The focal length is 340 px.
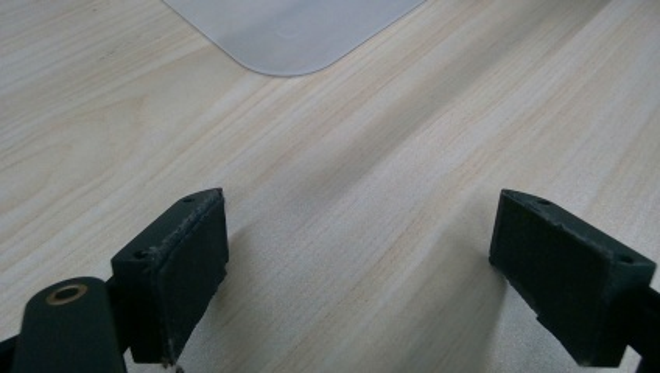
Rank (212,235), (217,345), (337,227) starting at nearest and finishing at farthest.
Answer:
1. (212,235)
2. (217,345)
3. (337,227)

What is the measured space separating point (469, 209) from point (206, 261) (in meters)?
0.112

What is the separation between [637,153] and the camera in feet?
0.529

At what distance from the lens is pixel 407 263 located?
138mm

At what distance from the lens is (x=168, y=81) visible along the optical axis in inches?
7.30

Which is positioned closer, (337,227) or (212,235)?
(212,235)

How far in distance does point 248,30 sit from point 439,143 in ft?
0.434

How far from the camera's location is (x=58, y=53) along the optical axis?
0.197m

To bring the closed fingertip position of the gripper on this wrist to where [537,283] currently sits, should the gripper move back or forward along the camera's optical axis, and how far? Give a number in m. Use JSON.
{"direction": "back", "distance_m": 0.027}

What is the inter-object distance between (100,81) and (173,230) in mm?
159

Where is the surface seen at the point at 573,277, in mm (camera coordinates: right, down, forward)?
(55, 20, 75)

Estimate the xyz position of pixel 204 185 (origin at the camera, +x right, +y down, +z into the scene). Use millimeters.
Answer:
(-58, -1, 156)

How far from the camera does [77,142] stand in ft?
0.551

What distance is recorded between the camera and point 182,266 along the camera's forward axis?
76 millimetres

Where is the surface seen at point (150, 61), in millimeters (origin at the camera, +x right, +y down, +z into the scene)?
(-104, -72, 193)

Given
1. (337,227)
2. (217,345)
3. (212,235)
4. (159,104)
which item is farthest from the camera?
(159,104)

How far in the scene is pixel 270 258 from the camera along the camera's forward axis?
13.9cm

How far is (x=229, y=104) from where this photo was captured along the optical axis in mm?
177

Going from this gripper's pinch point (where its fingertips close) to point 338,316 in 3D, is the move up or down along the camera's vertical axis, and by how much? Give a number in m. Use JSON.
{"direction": "down", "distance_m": 0.042}

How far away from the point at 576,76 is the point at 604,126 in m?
0.034

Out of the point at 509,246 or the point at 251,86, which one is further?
the point at 251,86

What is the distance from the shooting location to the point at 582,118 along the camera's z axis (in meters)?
0.171

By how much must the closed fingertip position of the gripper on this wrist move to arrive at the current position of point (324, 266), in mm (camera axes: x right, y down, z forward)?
(-12, 25, 24)

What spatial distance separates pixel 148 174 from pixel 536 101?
198 mm

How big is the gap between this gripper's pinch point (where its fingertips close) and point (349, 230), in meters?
0.033

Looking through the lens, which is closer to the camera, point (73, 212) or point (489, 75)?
point (73, 212)

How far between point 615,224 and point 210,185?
0.589ft
